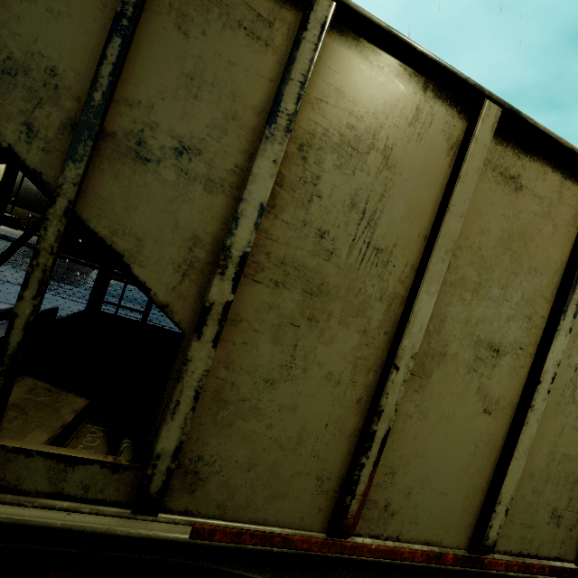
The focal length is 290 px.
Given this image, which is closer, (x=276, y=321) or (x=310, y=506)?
(x=276, y=321)

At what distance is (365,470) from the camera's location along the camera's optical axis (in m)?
1.74

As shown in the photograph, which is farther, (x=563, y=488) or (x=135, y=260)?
(x=563, y=488)

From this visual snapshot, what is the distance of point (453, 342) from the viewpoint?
6.28 ft

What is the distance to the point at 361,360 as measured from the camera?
5.80ft

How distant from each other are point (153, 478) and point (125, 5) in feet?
7.33

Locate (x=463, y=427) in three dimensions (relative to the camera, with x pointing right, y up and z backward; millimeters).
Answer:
(1205, -956, -1992)

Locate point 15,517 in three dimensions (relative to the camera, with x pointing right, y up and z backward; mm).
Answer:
(-1321, -1103, -1397)

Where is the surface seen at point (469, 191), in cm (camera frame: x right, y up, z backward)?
(109, 59, -175)

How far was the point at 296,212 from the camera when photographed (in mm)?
1598

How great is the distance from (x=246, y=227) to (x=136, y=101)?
0.77m

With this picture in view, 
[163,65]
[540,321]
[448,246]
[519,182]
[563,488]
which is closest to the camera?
[163,65]

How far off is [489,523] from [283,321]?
207 centimetres

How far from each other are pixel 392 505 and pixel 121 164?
8.41 ft

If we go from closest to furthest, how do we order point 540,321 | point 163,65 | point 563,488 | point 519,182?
point 163,65
point 519,182
point 540,321
point 563,488

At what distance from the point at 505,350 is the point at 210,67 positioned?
251cm

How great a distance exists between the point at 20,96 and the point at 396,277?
2.06 m

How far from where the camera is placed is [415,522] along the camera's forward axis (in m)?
1.96

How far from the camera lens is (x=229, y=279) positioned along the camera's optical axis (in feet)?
4.81

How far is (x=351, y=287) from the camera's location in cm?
171

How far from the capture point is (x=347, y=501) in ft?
5.69

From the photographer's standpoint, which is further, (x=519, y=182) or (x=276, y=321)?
(x=519, y=182)

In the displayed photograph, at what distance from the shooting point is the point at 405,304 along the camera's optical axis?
179 cm
